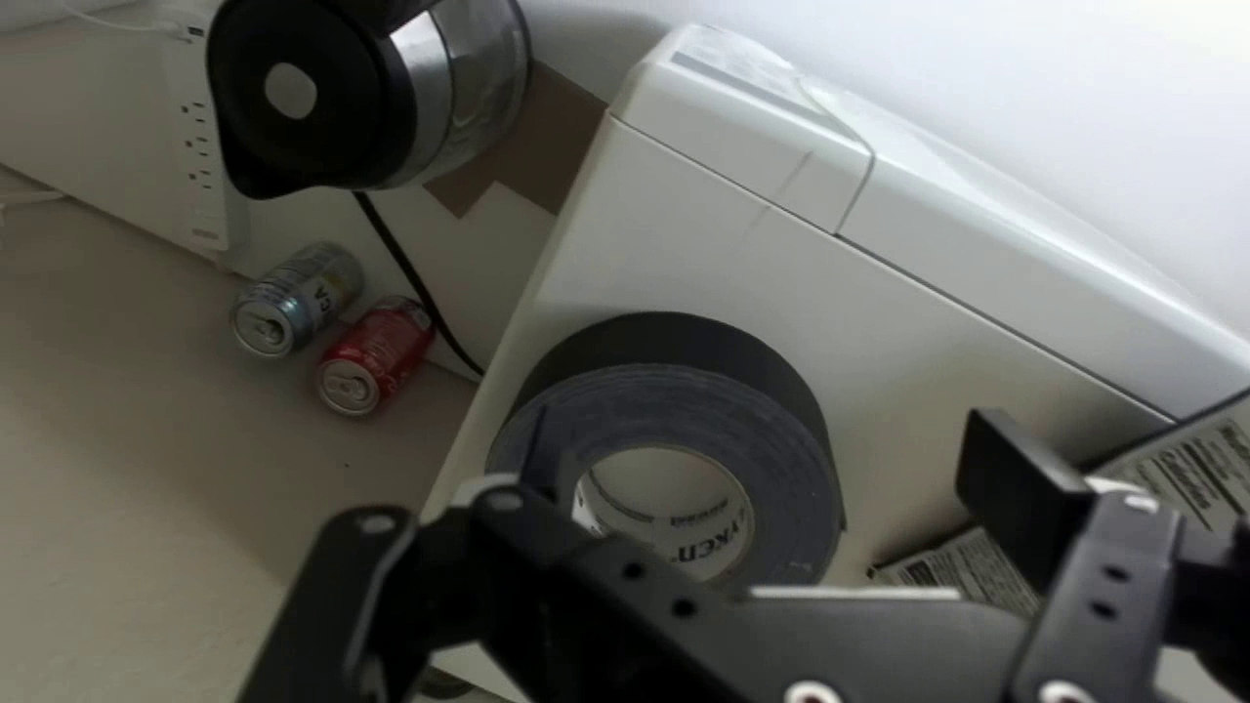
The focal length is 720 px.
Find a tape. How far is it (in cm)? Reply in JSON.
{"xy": [696, 452], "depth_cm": 28.7}
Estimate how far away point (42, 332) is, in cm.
57.7
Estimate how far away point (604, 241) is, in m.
0.302
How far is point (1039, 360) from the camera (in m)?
0.305
